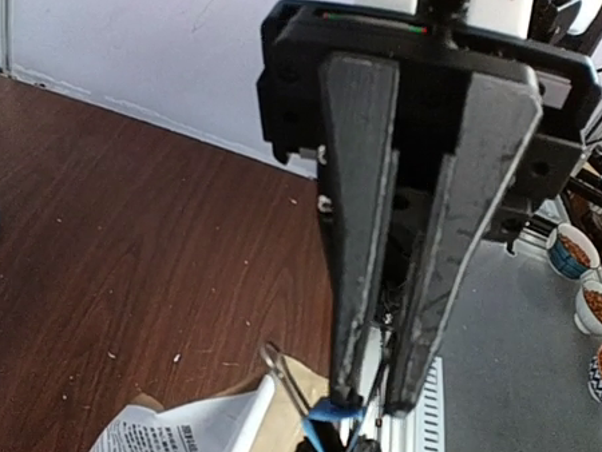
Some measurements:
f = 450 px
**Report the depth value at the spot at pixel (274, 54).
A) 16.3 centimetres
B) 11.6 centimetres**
B

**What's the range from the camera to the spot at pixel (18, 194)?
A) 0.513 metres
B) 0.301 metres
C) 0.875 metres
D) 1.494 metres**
A

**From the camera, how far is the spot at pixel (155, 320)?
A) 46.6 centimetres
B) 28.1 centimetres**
A

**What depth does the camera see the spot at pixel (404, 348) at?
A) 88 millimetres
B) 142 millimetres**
A

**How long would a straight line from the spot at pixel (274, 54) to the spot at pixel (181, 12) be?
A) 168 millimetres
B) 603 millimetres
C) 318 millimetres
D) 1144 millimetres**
B

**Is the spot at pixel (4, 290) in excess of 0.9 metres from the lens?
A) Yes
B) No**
B

